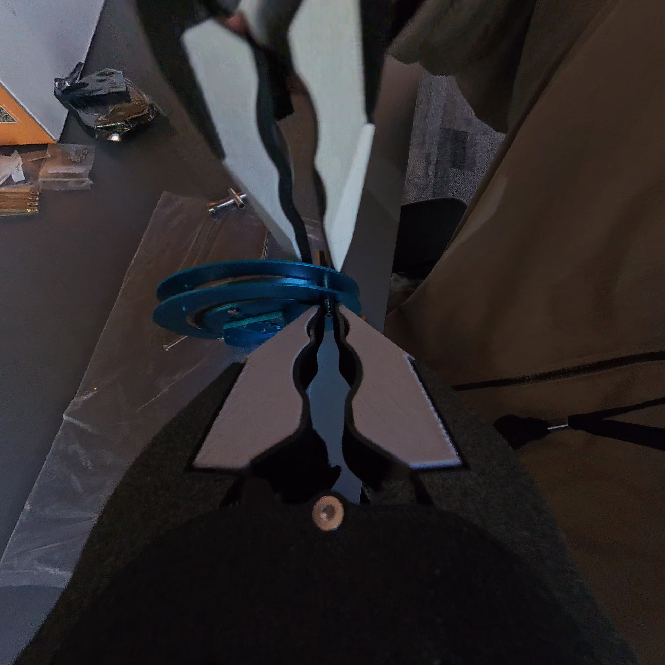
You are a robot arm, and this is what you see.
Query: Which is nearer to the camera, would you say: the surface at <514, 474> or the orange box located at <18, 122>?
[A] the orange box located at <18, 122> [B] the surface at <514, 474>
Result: [B]
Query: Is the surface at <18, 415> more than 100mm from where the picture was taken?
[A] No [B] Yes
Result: [B]
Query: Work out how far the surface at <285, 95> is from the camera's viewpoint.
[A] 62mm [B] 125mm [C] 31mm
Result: [B]
